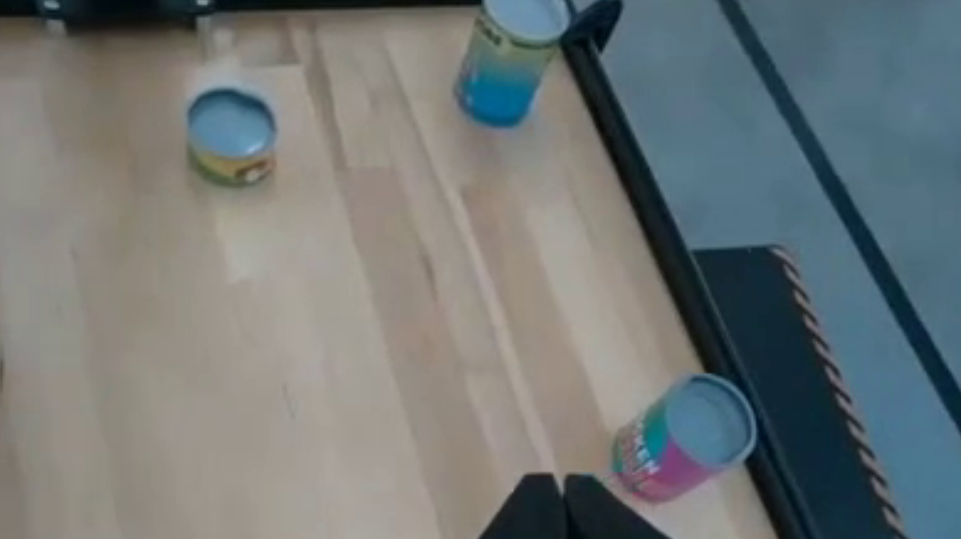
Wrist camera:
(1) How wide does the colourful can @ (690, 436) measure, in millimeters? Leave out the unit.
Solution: 58
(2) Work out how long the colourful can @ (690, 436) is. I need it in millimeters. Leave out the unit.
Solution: 103
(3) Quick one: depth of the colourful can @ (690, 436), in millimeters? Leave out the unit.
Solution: 504
